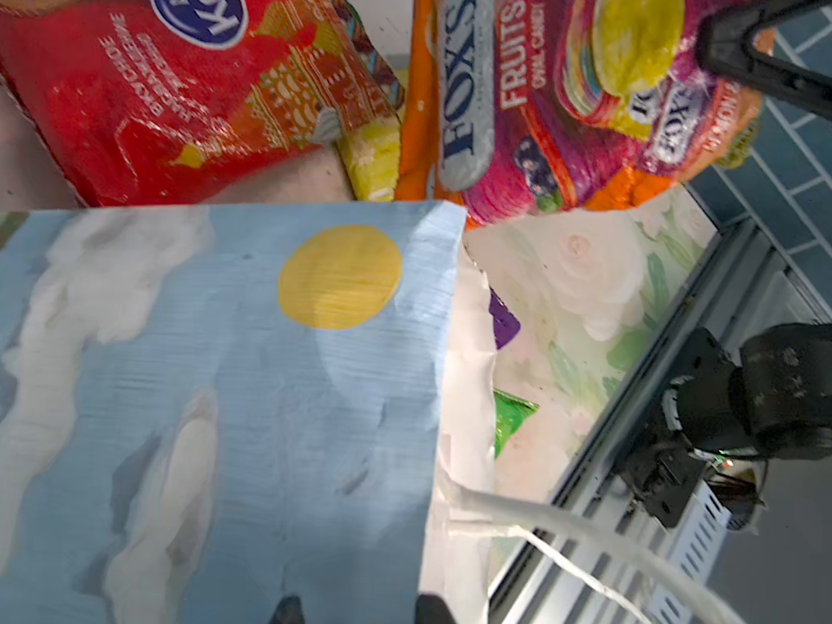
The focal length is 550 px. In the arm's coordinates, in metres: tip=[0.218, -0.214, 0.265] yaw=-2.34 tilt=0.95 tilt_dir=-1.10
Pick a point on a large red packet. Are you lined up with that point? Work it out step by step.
Large red packet: at (172, 36)
Spot straight below the gripper: (339, 599)
Offset right in the image ~ -0.043 m
Offset up in the image ~ 0.266 m
Image right, in the arm's axes = (cos(yaw), sin(yaw)) = (cos(-2.34), sin(-2.34)) = (-0.696, -0.718)
Image up, in the arm's axes = (-sin(yaw), cos(yaw)) = (0.718, -0.696)
Move = offset right * image right + offset up * image up = -0.043 * (-0.696, -0.718) + 0.266 * (0.718, -0.696) = (0.221, -0.154) m
Goal = tip + move = (0.218, -0.214) + (0.221, -0.154) = (0.439, -0.368) m
Distance to move = sqrt(0.221**2 + (-0.154)**2) = 0.269 m
Lined up (within 0.02 m)? 0.269 >= 0.02, so no
